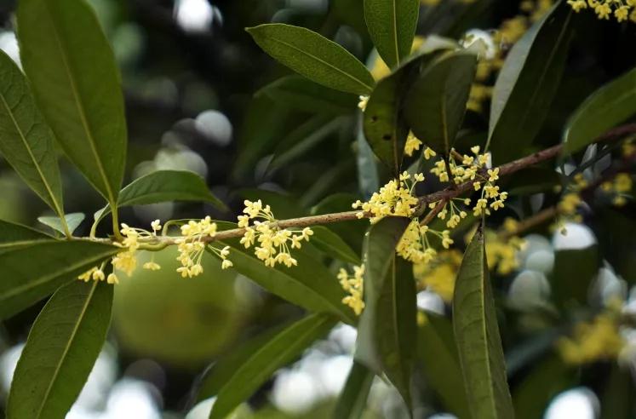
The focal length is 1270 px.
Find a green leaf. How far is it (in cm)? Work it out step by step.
Pixel: (388, 307)
Endpoints: (383, 219), (409, 408)
Span in the image = √((409 - 383)² + (408 - 219)²) = 191 px
Real span ≈ 8.3 cm
Distance from the camera = focal length · real span / span in the image = 1270 · 8.3 / 191 = 55.2 cm
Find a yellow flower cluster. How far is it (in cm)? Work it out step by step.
Pixel: (125, 255)
Endpoints: (87, 281), (160, 224)
Span in the image = √((160 - 87)² + (281 - 224)²) = 93 px
Real span ≈ 4.1 cm
Distance from the camera = focal length · real span / span in the image = 1270 · 4.1 / 93 = 56.0 cm
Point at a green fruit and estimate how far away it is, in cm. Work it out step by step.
Pixel: (176, 311)
Endpoints: (113, 311), (246, 311)
Span in the image = 246 - 113 = 133 px
Real span ≈ 9.9 cm
Distance from the camera = focal length · real span / span in the image = 1270 · 9.9 / 133 = 94.5 cm
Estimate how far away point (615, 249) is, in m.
0.84
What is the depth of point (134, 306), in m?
0.92
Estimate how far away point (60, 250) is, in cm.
56.1
